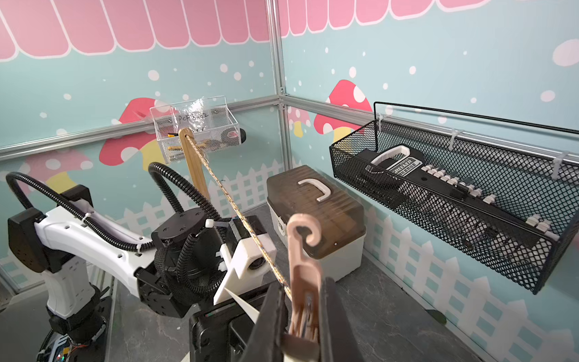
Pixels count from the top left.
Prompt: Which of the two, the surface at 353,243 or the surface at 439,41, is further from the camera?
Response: surface at 353,243

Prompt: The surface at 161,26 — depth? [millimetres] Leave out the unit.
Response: 708

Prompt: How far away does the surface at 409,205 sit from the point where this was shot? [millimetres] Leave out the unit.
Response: 389

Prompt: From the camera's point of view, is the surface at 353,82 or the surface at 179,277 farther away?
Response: surface at 353,82

